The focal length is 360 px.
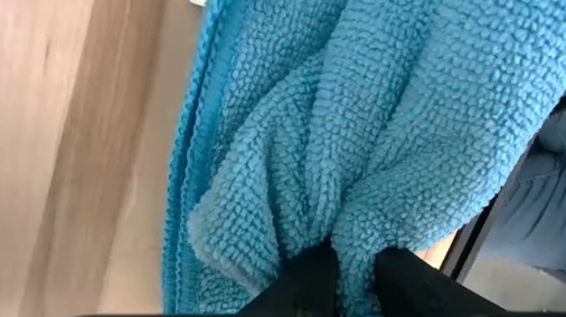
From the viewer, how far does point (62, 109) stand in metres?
0.078

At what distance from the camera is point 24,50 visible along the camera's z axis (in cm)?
7.3

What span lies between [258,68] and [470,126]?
0.173 ft

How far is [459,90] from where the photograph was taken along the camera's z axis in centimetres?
8.3

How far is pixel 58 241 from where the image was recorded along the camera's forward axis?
8.7cm

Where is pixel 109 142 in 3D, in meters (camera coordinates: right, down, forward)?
(-0.038, -0.003, 0.084)

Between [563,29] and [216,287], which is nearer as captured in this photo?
[563,29]

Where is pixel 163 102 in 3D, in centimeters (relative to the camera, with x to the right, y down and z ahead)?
(-2.7, -1.3, 8.5)

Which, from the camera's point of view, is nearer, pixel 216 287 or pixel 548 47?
pixel 548 47

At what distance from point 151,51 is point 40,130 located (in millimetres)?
27

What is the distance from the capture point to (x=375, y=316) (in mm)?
79

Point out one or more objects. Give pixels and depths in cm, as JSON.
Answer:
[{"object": "blue towel", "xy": [346, 237], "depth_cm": 8.5}]

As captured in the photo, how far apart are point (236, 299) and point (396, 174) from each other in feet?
0.180

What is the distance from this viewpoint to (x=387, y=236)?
84 mm

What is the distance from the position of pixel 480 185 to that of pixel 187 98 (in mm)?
72

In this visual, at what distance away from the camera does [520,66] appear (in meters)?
0.079

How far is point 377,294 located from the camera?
0.078m
